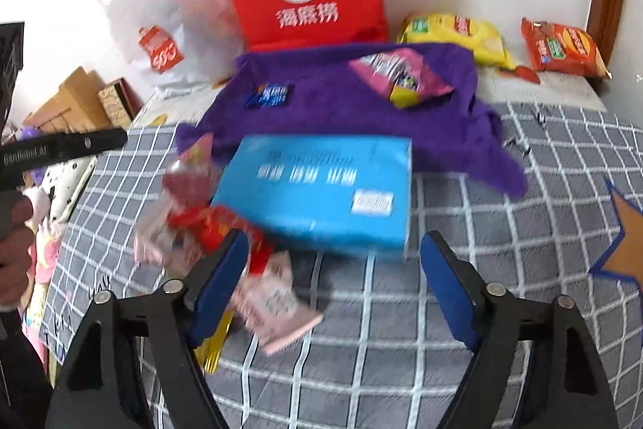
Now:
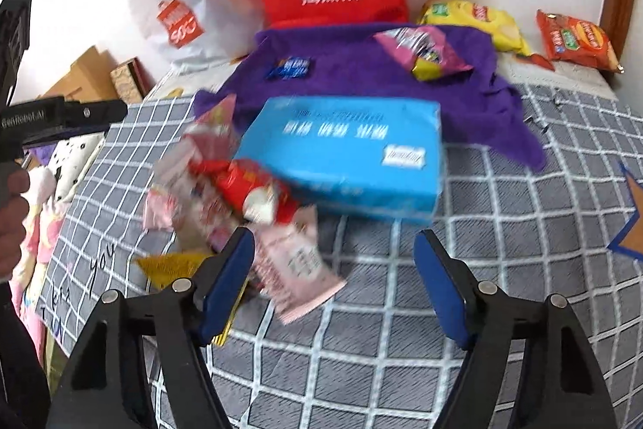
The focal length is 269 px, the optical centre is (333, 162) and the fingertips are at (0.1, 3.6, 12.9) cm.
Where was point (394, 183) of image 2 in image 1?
[363, 230]
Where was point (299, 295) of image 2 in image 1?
[278, 330]
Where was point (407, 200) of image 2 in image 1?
[376, 244]
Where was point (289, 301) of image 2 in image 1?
[270, 335]
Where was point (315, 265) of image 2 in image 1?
[291, 304]
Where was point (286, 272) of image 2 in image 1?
[265, 312]
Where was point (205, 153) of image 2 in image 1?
[186, 193]
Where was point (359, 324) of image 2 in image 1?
[335, 355]
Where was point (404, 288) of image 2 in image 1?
[377, 322]
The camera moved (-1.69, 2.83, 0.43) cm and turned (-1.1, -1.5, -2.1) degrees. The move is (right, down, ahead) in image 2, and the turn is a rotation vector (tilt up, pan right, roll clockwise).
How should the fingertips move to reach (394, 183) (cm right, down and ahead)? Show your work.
In image 1: (363, 230)
Lens distortion: small
Corrected for the turn = (363, 230) rotated by (1.1, 1.5, 2.1) degrees = (368, 226)
Shift in y = 226 - 183 = 43 px
Pixels from centre = 226 - 162 = 64 px
Depth = (focal length · move down - pixels from centre · move ahead) / shift = (269 · 2.83 - 64 · 0.43) / 43 = (761.27 - 27.52) / 43 = 733.75 / 43 = 17.1 cm
Right of the camera = (x - centre x) · depth / focal length = (394 - 333) · 17.1 / 269 = 3.9 cm
Down from the camera = (y - centre y) · depth / focal length = (183 - 162) · 17.1 / 269 = 1.3 cm
Offset = (right, down, depth) - fingertips = (3.9, 1.3, 17.1) - (0.1, 3.6, 12.9) = (3.8, -2.3, 4.2) cm
Between the fingers? no
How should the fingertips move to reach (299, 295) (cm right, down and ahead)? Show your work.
In image 1: (278, 330)
Lens distortion: too large to triangulate
Depth ≈ 16.5 cm
Right of the camera ≈ -2.3 cm
Down from the camera ≈ 8.9 cm
Offset = (right, down, depth) - fingertips = (-2.3, 8.9, 16.5) - (0.1, 3.6, 12.9) = (-2.4, 5.3, 3.6) cm
Between the fingers? no
